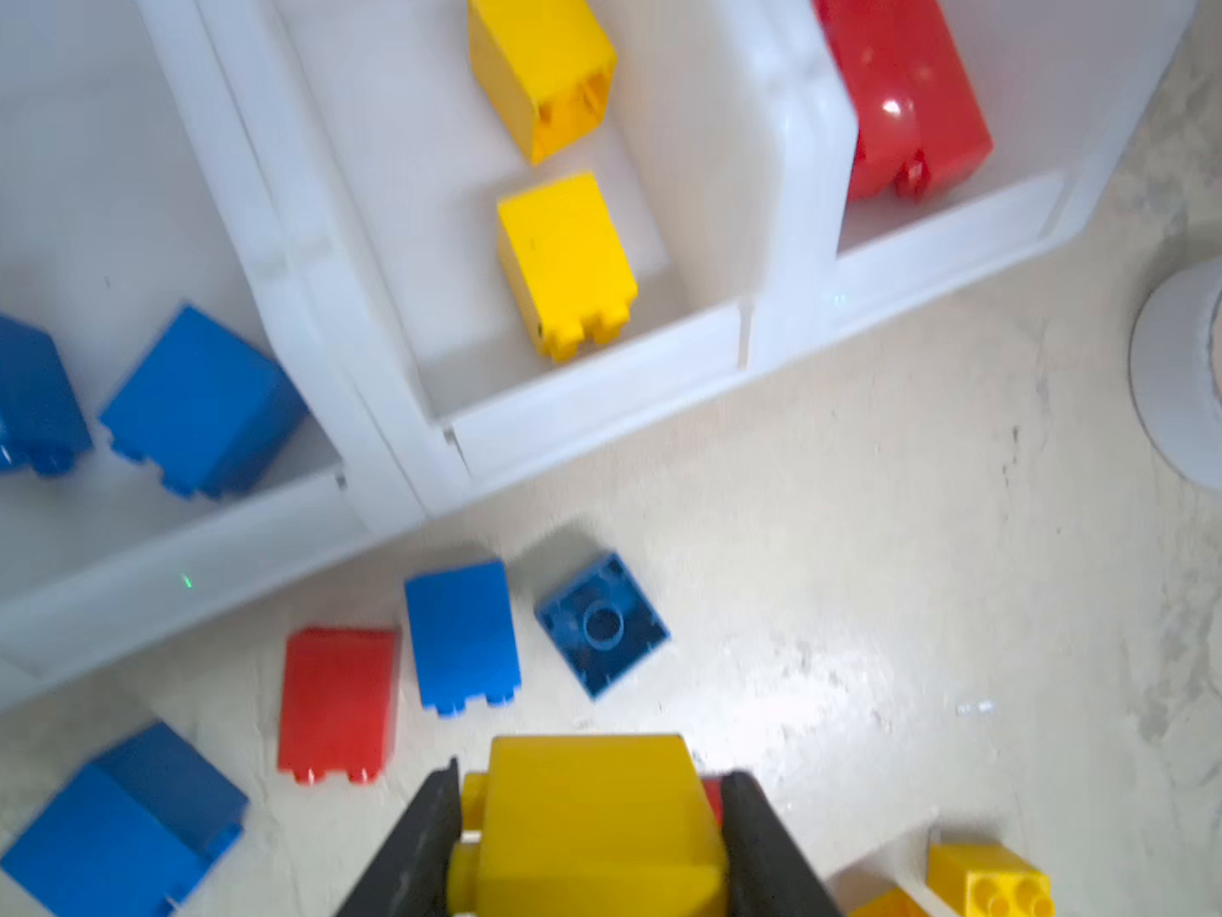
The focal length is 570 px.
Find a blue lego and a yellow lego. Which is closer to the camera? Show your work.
Blue lego: pixel (137, 827), depth ≈ 15.0 cm
Yellow lego: pixel (565, 261), depth ≈ 17.1 cm
Depths: 15.0 < 17.1
Answer: blue lego
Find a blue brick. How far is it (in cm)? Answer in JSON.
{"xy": [204, 412], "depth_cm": 15.5}
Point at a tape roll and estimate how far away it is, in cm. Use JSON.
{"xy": [1194, 416], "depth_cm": 21.7}
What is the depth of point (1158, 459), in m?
0.234
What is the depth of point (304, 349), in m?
0.118
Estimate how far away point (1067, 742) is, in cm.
22.0
